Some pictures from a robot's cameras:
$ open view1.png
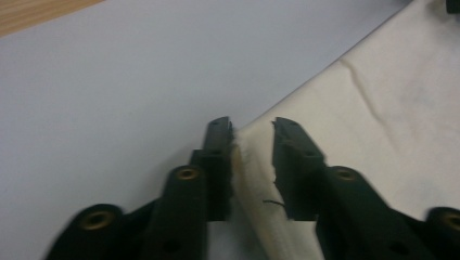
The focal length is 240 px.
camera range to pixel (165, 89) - 15.5 centimeters.
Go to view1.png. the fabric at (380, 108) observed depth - 15.8 centimeters.
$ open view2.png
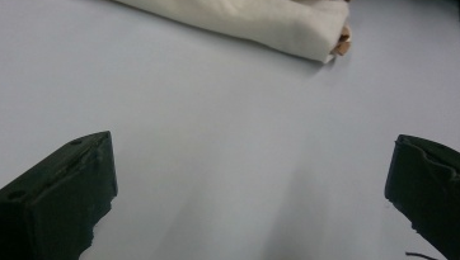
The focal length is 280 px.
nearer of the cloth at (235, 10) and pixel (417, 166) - Pixel (417, 166).
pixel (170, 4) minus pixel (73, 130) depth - 5.7 centimeters.
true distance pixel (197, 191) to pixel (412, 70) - 19.2 centimeters.
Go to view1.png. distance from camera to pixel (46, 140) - 13.1 centimeters.
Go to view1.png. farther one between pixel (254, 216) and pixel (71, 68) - Pixel (71, 68).
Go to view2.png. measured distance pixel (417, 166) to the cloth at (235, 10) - 15.6 centimeters.
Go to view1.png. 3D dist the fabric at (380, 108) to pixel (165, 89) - 14.5 centimeters.
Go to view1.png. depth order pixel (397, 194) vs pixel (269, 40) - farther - Pixel (269, 40).
